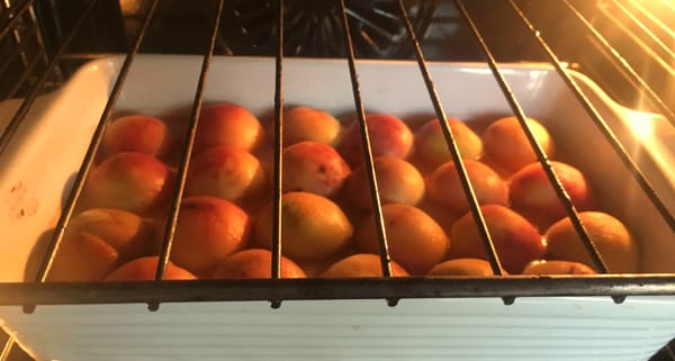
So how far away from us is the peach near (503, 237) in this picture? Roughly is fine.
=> 585 mm
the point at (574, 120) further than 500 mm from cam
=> yes
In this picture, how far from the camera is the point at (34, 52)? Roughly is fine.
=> 724 mm
